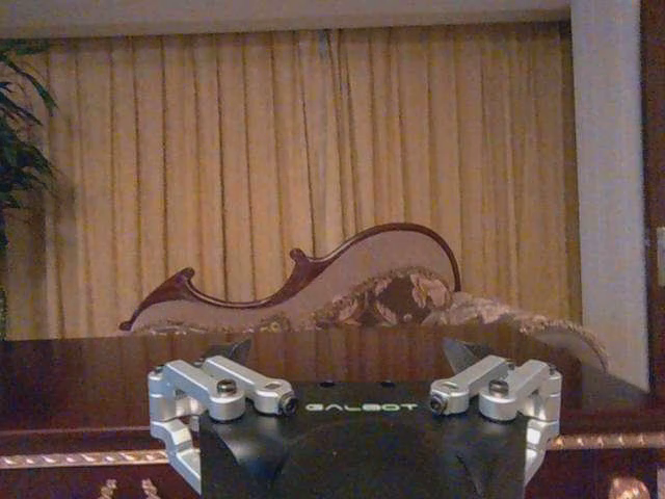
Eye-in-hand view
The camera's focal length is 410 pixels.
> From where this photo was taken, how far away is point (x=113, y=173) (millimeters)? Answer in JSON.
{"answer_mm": 2558}
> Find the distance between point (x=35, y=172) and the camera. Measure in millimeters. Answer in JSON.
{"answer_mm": 2213}
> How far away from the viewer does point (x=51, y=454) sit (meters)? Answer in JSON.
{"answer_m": 0.434}
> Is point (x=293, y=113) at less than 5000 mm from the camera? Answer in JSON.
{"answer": true}
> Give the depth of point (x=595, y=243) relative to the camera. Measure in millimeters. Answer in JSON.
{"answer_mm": 2081}
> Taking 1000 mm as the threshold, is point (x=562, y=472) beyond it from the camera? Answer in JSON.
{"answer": false}
